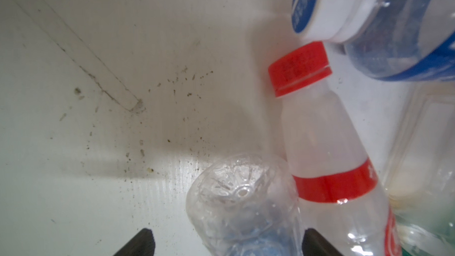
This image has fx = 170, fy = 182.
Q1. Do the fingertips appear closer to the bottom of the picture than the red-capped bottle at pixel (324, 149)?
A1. yes

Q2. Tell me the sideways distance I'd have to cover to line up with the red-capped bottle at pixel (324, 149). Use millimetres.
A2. right by 49 millimetres

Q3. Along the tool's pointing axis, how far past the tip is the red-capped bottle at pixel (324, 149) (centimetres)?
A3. approximately 1.4 centimetres

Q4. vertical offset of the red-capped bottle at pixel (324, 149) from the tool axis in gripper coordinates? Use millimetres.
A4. up by 46 millimetres

